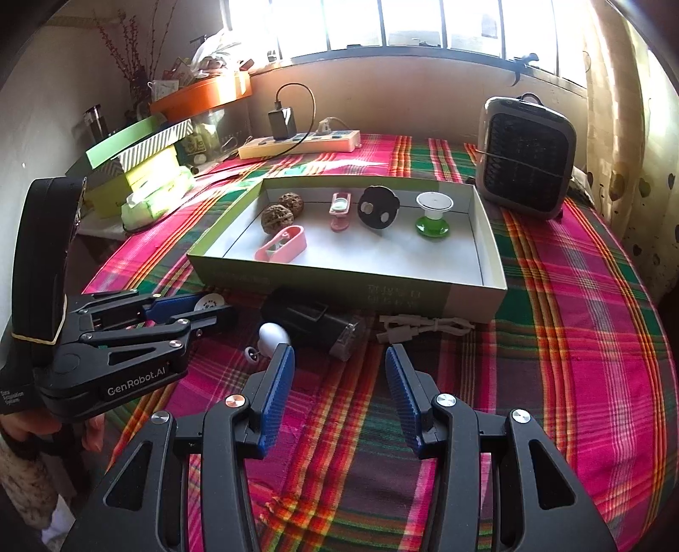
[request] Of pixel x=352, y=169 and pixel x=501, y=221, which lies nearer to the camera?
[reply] The nearer one is pixel x=501, y=221.
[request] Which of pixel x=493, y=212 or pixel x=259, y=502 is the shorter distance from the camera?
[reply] The nearer one is pixel x=259, y=502.
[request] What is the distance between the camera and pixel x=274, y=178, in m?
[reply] It's about 0.282 m away.
